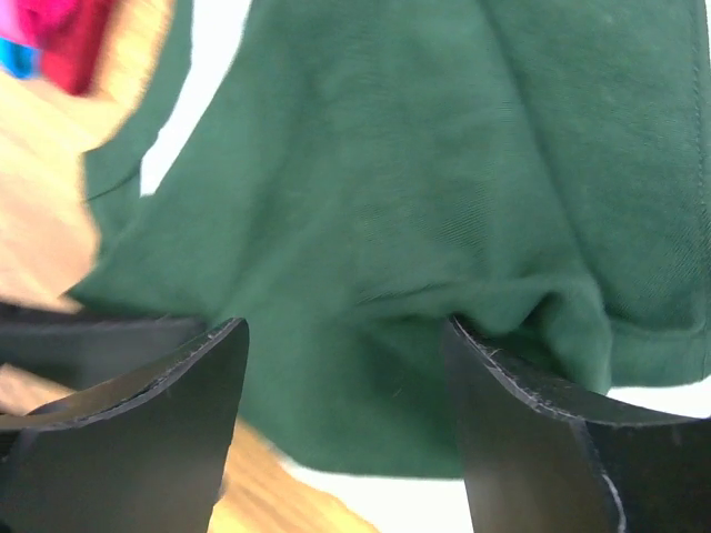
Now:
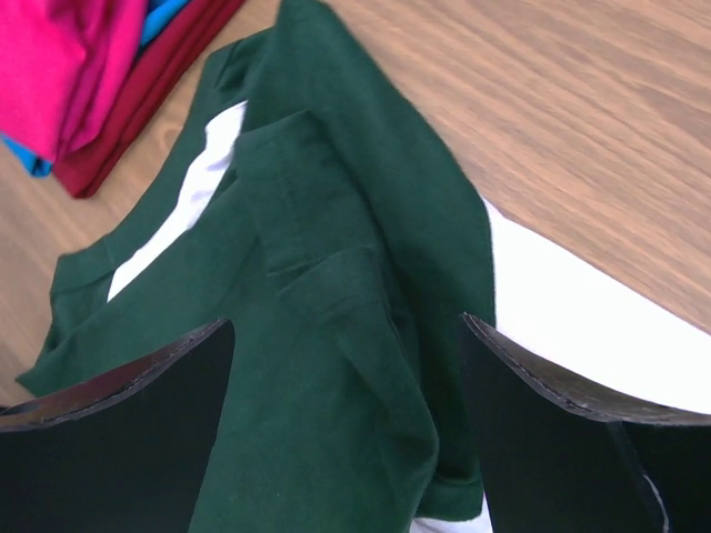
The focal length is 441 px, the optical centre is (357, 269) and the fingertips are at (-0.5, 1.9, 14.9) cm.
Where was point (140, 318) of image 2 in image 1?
[188, 206]
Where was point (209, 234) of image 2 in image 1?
[253, 73]
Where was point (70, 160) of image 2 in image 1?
[53, 42]
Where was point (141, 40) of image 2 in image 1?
out of view
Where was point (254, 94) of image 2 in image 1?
out of view
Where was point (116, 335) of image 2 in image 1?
[164, 237]
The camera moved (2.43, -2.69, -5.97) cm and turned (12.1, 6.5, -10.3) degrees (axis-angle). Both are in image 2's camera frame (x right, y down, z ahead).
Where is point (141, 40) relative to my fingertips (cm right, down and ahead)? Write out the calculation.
Same point in image 1: out of view, so can't triangulate
Depth ≈ 26.6 cm
Right of the camera ≈ -13.2 cm
Down from the camera ≈ -14.0 cm
Offset = (right, down, depth) − fingertips = (-13.2, -14.0, 26.6) − (-0.5, 1.9, 14.9) = (-12.7, -15.9, 11.7) cm
Would the fingertips close on that exact spot? no
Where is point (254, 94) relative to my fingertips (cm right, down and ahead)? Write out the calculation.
Same point in image 1: out of view, so can't triangulate
Depth ≈ 23.7 cm
Right of the camera = (x − centre x) × depth / focal length = (254 − 357) × 23.7 / 441 = -5.5 cm
Down from the camera = (y − centre y) × depth / focal length = (94 − 269) × 23.7 / 441 = -9.4 cm
Offset = (right, down, depth) − fingertips = (-5.5, -9.4, 23.7) − (-0.5, 1.9, 14.9) = (-5.0, -11.3, 8.8) cm
Would the fingertips close on that exact spot? no
